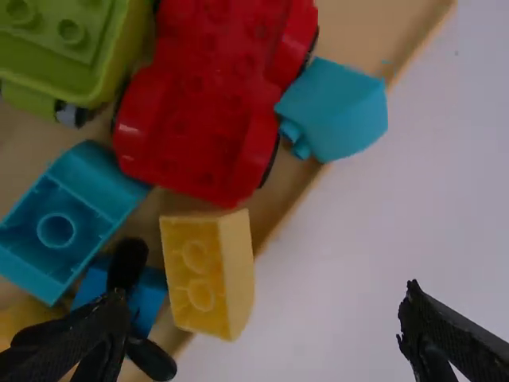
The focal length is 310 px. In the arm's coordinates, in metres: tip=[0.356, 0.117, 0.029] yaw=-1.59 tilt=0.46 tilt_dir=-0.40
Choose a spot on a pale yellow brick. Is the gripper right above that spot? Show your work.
Pale yellow brick: at (209, 274)
Going straight down, the gripper lands at: (250, 279)
Offset right in the picture ≈ -0.015 m
Offset up in the picture ≈ 0.004 m
Picture right, in the arm's axes = (cos(yaw), sin(yaw)) = (cos(-1.59), sin(-1.59)) = (-0.019, -1.000)
Picture up, in the arm's axes = (-sin(yaw), cos(yaw)) = (1.000, -0.019)
Move = offset right * picture right + offset up * picture up = -0.015 * (-0.019, -1.000) + 0.004 * (1.000, -0.019) = (0.004, 0.015) m
Goal = tip + move = (0.356, 0.117) + (0.004, 0.015) = (0.360, 0.132) m
Length of the move = sqrt(0.004^2 + 0.015^2) = 0.016 m
Lined up (within 0.02 m)? 0.016 < 0.02, so yes
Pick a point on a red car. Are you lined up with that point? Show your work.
Red car: at (211, 104)
Going straight down, the gripper lands at: (250, 279)
Offset right in the picture ≈ -0.014 m
Offset up in the picture ≈ 0.067 m
Picture right, in the arm's axes = (cos(yaw), sin(yaw)) = (cos(-1.59), sin(-1.59)) = (-0.019, -1.000)
Picture up, in the arm's axes = (-sin(yaw), cos(yaw)) = (1.000, -0.019)
Move = offset right * picture right + offset up * picture up = -0.014 * (-0.019, -1.000) + 0.067 * (1.000, -0.019) = (0.067, 0.013) m
Goal = tip + move = (0.356, 0.117) + (0.067, 0.013) = (0.423, 0.130) m
Length of the move = sqrt(0.067^2 + 0.013^2) = 0.068 m
Lined up (within 0.02 m)? 0.068 >= 0.02, so no
